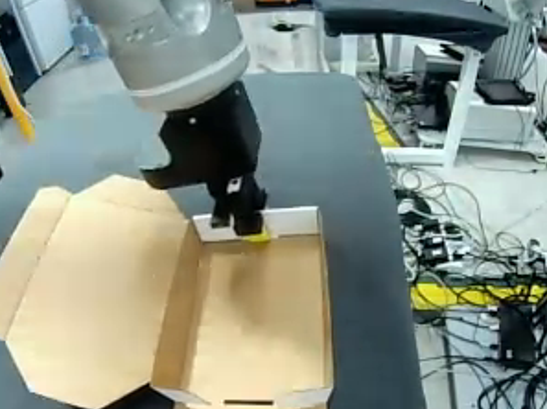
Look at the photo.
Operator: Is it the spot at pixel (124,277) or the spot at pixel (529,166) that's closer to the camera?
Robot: The spot at pixel (124,277).
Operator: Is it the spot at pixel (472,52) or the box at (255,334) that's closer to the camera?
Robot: The box at (255,334).
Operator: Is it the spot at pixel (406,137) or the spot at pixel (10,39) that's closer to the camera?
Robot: The spot at pixel (406,137).
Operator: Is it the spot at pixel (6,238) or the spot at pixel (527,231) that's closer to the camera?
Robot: The spot at pixel (6,238).
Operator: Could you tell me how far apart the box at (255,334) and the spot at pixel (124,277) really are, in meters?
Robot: About 0.13 m.
